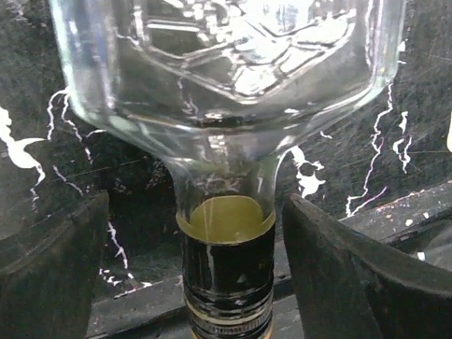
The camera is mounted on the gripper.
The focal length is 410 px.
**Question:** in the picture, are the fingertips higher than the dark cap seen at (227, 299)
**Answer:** yes

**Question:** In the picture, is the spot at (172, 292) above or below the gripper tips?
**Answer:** below

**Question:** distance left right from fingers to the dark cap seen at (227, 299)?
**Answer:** right 11 mm

